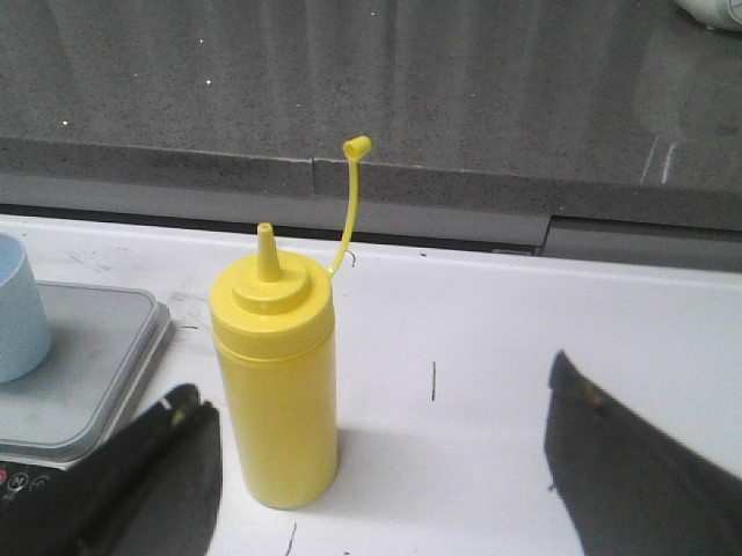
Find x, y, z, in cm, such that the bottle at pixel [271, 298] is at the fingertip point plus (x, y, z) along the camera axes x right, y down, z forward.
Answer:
(-4.7, -1.6, 14.7)
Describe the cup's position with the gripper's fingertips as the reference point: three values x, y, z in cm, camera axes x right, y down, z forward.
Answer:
(-22.1, 0.8, 25.0)
